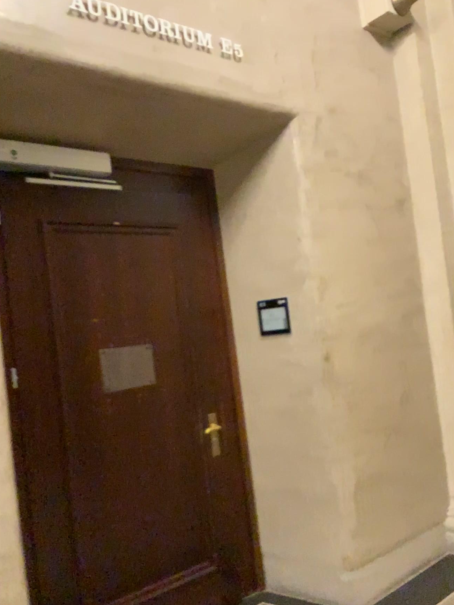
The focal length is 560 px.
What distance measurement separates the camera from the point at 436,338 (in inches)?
146

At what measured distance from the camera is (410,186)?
145 inches

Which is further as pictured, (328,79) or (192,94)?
(328,79)

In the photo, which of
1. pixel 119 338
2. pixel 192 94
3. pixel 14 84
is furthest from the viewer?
pixel 119 338

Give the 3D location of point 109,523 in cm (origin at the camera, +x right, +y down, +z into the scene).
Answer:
(-58, 109, 274)

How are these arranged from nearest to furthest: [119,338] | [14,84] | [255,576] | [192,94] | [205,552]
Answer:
[14,84] → [192,94] → [119,338] → [205,552] → [255,576]

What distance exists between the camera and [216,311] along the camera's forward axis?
3368 millimetres

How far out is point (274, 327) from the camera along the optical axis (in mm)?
3197

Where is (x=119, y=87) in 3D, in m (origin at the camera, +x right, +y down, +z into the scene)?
(-0.47, -0.93, 2.44)

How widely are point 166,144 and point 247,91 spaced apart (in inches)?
19.9

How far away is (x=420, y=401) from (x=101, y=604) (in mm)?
2236

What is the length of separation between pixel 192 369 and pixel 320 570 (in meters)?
1.31

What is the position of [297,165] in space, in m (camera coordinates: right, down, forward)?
(0.39, -0.75, 3.10)

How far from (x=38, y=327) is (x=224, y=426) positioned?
125 cm

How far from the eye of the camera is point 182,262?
322cm

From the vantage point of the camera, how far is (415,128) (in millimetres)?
3668

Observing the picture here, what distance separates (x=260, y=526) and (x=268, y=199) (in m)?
1.92

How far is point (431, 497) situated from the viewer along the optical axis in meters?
3.57

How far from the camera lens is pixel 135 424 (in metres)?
2.91

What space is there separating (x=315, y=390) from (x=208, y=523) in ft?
3.17

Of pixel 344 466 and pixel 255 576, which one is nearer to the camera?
pixel 344 466

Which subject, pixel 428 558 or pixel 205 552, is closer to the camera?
pixel 205 552

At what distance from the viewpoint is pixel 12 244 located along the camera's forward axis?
259 centimetres
